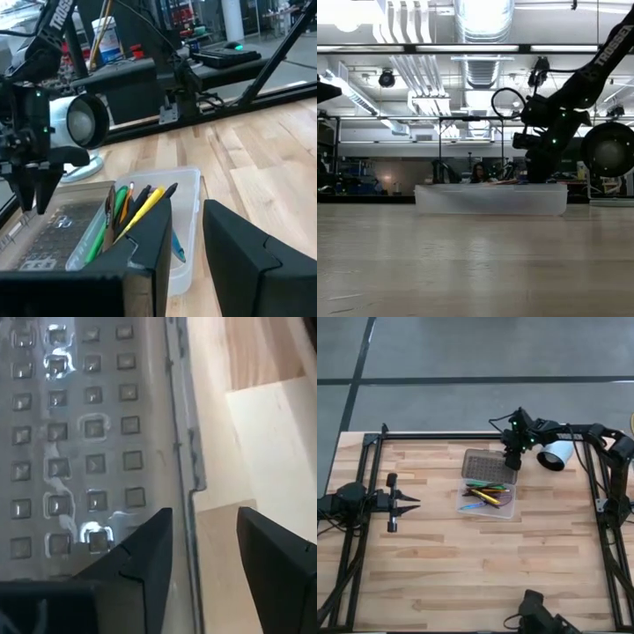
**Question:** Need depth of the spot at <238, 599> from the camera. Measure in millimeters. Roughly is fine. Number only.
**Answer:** 128

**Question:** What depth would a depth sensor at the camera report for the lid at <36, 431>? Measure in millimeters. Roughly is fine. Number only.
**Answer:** 141

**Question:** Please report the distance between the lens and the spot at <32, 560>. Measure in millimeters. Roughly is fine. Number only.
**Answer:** 131

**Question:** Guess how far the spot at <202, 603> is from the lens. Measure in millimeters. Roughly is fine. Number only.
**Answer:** 125

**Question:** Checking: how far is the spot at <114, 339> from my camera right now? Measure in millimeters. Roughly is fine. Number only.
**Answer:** 147

